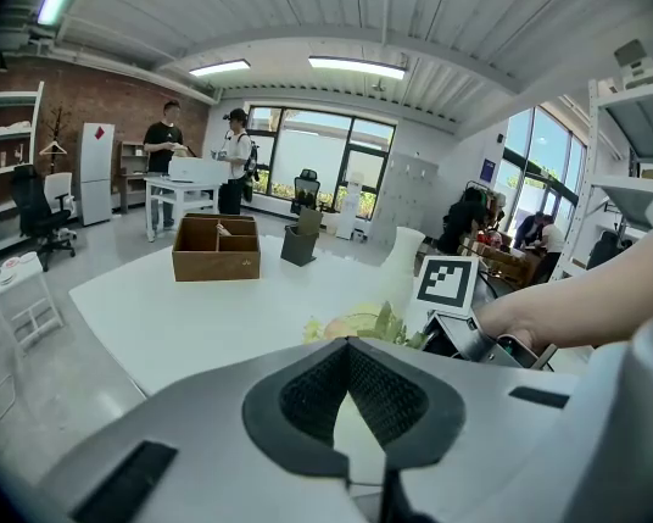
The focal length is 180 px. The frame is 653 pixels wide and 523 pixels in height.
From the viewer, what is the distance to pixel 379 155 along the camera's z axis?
330.9 cm

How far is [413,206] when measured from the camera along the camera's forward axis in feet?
9.837

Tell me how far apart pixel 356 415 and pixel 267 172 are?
437.9cm

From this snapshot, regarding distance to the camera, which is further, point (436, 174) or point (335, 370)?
point (436, 174)

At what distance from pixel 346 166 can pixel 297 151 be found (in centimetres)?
111.0

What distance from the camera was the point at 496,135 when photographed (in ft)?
7.784

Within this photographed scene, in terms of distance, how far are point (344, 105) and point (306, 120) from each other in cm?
87.1

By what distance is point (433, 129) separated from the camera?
272.5 centimetres

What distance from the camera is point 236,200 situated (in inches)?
85.55

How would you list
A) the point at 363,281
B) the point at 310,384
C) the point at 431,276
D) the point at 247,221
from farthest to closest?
the point at 363,281
the point at 247,221
the point at 431,276
the point at 310,384

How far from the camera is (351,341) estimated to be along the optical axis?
0.099m

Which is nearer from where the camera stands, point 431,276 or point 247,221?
point 431,276

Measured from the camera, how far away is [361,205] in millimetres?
3619

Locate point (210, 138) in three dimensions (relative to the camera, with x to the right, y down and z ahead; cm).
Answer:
(-289.2, -291.5, 355.3)

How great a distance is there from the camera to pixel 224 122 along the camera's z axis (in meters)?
3.383

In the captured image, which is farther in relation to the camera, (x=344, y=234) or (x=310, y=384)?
(x=344, y=234)

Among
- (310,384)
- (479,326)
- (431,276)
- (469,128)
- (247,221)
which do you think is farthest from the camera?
(469,128)

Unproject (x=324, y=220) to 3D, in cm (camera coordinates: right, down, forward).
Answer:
(-4.2, -83.1, 361.8)

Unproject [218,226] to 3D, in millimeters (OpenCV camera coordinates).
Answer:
(-258, -81, 404)

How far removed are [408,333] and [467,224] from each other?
3.164m

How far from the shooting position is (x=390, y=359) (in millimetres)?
74

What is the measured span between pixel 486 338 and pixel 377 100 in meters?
4.210

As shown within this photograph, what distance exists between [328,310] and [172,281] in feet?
1.137
